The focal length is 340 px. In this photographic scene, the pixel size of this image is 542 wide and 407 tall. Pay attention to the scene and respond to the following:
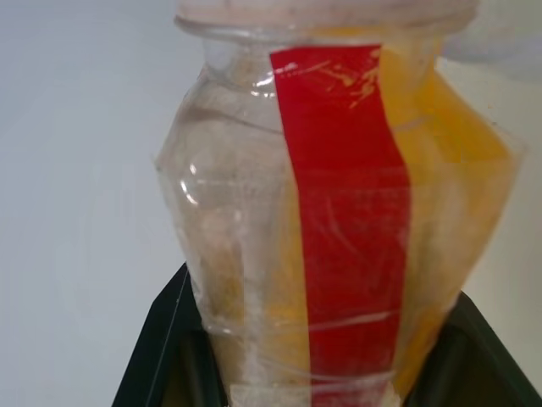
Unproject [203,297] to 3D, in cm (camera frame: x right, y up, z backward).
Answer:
(-1.4, -1.9, -6.7)

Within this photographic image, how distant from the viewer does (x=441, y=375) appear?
66 mm

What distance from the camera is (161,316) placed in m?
0.064

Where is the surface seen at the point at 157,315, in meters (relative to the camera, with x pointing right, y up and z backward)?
(-0.022, -0.021, -0.064)

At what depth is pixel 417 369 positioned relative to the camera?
0.069 metres

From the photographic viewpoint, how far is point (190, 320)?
0.063 m

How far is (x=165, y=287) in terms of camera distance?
70 millimetres

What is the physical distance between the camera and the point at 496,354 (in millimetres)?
62

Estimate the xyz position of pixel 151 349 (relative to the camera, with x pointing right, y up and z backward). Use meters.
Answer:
(-0.021, -0.026, -0.058)

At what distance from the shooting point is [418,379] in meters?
0.069

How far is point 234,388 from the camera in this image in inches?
2.59

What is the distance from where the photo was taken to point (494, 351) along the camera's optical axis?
6.2 centimetres
